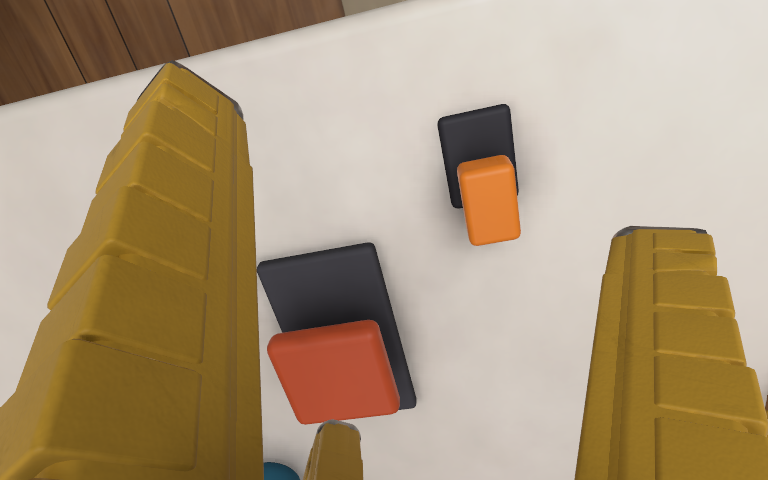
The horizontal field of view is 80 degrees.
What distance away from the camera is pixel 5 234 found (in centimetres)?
38.1

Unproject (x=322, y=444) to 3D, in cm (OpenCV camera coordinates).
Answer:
(-1.9, 6.4, 14.4)

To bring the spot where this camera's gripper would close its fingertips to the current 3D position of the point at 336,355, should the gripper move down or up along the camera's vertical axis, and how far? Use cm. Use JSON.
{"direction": "down", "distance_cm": 7.5}

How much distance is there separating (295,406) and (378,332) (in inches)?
3.95

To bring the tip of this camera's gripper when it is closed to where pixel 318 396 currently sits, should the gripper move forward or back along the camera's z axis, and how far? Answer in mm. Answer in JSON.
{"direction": "forward", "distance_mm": 234}

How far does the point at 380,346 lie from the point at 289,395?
0.295ft

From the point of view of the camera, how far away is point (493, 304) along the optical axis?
0.387m

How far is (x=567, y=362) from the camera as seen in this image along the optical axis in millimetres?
411

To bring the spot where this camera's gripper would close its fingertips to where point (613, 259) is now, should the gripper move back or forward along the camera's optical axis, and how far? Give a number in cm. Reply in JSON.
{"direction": "back", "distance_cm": 2.5}

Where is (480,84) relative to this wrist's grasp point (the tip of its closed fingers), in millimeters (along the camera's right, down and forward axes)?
(61, -116, 170)

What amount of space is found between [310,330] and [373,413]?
3.48 inches

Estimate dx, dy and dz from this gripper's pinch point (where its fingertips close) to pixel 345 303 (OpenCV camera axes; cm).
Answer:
(-3.5, 4.0, 24.7)

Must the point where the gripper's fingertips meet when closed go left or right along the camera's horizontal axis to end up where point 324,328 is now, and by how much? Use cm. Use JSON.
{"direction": "left", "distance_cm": 4.9}

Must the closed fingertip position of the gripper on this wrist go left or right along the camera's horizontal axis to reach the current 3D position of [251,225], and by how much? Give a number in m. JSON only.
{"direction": "left", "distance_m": 0.028}

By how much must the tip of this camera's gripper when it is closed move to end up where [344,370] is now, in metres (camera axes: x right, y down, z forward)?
(-0.034, 0.088, 0.220)

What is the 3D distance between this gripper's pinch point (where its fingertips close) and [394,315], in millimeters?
268

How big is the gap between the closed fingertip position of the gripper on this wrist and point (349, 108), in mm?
211

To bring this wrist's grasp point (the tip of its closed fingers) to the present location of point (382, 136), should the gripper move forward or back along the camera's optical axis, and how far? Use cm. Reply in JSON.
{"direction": "forward", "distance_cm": 19.0}

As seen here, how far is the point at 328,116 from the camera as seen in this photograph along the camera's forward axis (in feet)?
1.052

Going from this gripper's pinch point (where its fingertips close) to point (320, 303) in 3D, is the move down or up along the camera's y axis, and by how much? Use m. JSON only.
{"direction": "down", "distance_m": 0.040}
